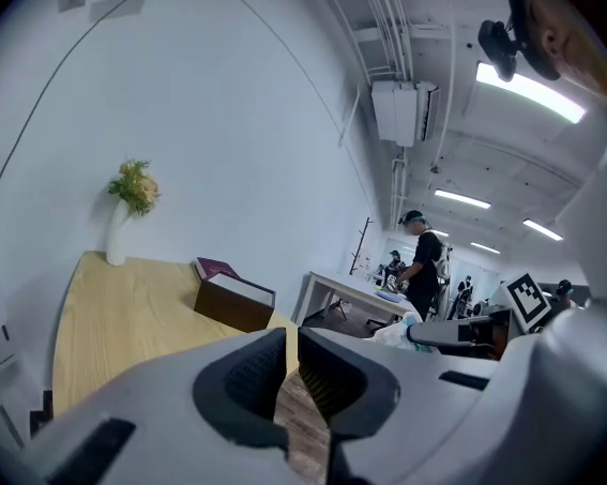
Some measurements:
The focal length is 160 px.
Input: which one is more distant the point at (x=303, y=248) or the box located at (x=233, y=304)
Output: The point at (x=303, y=248)
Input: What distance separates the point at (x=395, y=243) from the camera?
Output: 445.3 cm
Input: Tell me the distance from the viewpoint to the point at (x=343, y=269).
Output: 248.1 cm
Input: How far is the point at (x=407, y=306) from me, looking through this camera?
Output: 118.3 cm
